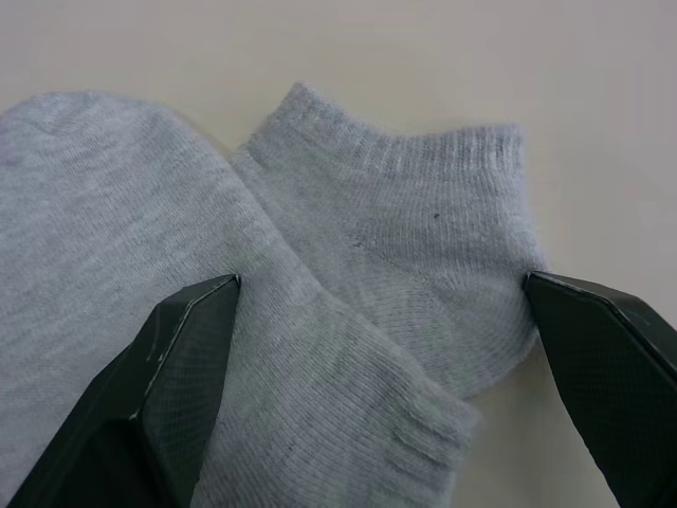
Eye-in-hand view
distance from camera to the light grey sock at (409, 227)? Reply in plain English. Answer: The camera is separated from the light grey sock at (409, 227) by 9.9 centimeters.
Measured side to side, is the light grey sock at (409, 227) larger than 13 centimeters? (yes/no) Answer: No.
